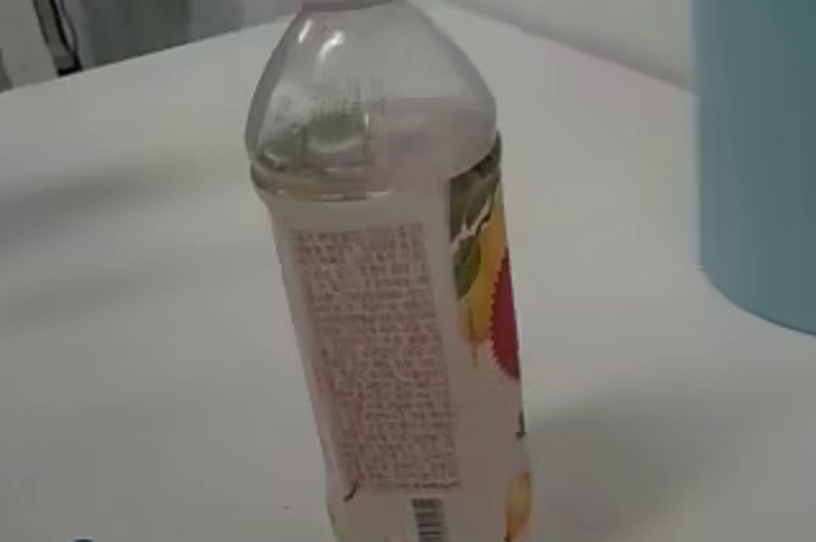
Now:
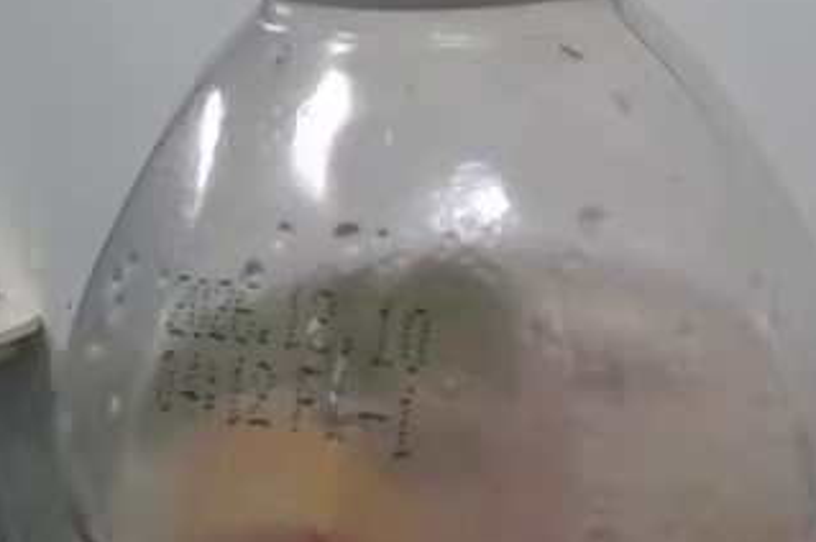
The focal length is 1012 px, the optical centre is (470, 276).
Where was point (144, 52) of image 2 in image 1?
out of view
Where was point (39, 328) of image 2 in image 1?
out of view
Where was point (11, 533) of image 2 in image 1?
hidden
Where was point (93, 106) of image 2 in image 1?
out of view
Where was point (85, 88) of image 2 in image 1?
out of view
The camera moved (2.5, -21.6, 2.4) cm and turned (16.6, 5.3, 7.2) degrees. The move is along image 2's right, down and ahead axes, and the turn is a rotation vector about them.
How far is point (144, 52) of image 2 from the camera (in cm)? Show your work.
In image 1: out of view, so can't triangulate
Depth ≈ 93.4 cm
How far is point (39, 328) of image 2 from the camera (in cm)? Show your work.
In image 1: out of view, so can't triangulate
Depth ≈ 157.2 cm
